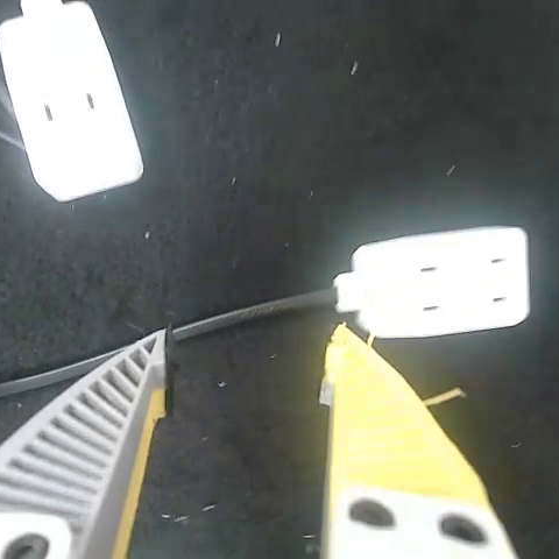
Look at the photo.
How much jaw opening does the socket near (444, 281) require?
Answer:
1.3 inches
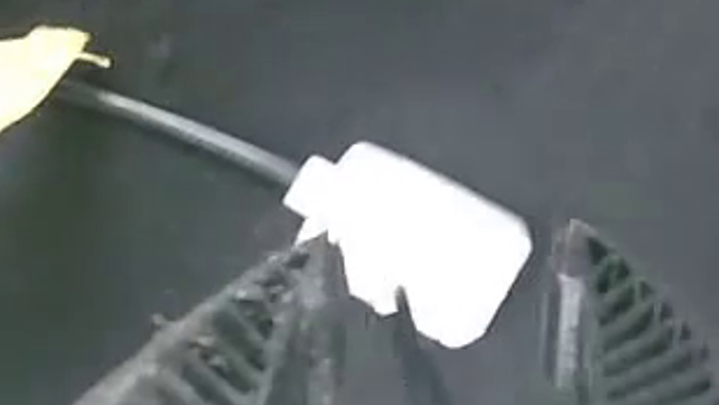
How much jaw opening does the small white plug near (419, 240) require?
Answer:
1.4 inches
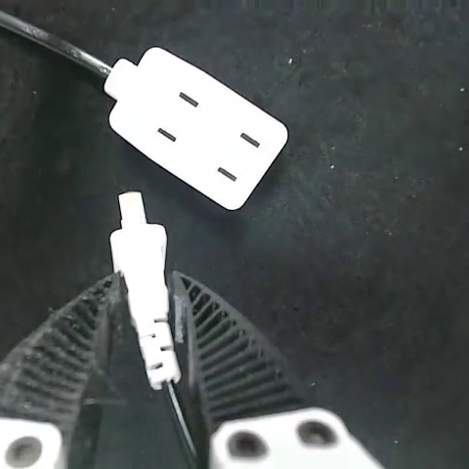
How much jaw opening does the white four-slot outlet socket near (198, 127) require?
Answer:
1.2 inches
